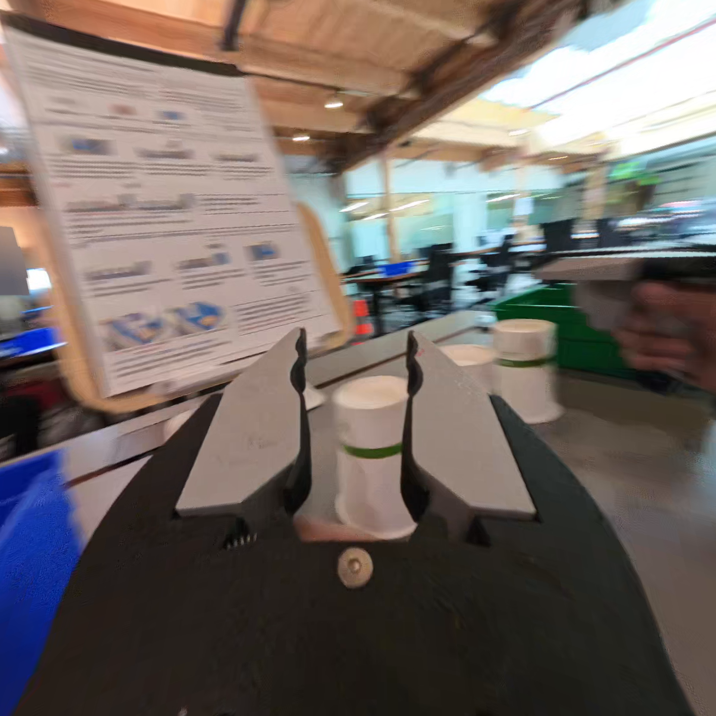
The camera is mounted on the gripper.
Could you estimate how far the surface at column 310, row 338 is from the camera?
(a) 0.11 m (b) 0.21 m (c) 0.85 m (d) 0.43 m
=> d
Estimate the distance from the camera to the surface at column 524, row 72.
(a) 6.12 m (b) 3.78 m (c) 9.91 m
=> b
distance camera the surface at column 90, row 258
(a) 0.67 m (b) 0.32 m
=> b
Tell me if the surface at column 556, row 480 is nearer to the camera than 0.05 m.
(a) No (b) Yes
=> a
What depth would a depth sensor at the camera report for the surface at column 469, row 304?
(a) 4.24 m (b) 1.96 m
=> a
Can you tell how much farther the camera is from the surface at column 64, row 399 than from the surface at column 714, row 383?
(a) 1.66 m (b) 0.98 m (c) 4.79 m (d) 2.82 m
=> d
